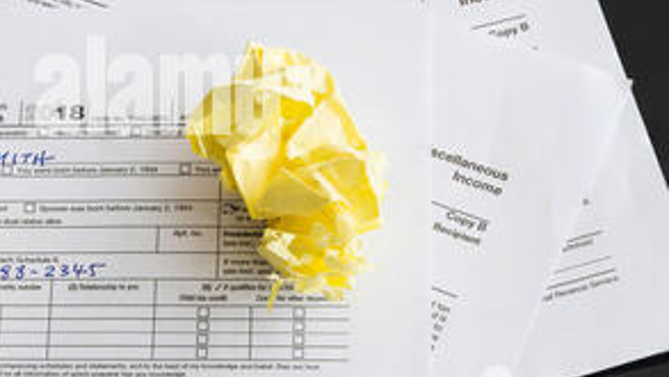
The distance from the camera to the spot at 304,353 is 55.6 cm.
The distance from the camera to the crumpled yellow paper ball at 293,167 is 55.3 cm.
The distance from the camera to the spot at 656,151 is 57.9 cm.
The distance from the camera to the spot at 565,62 is 58.1 cm.
